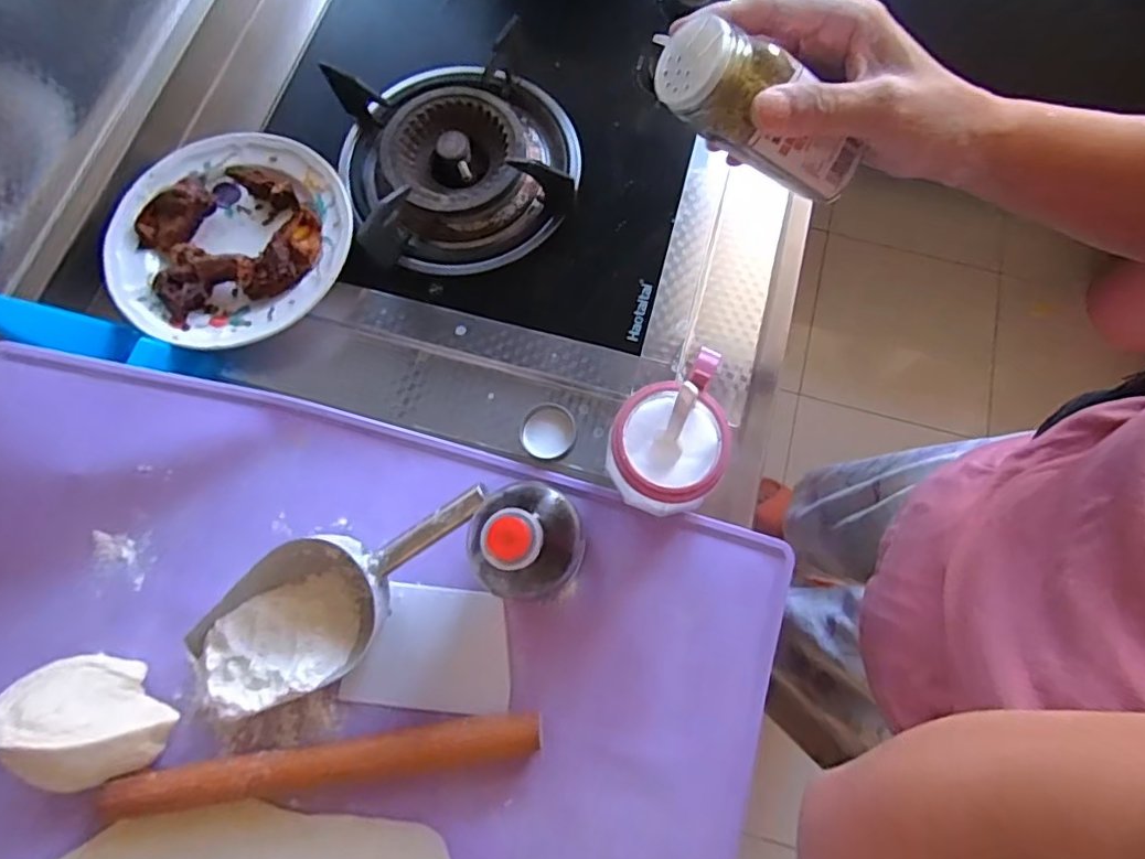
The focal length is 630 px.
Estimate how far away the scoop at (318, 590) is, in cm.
44.7
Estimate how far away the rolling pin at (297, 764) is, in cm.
42.4
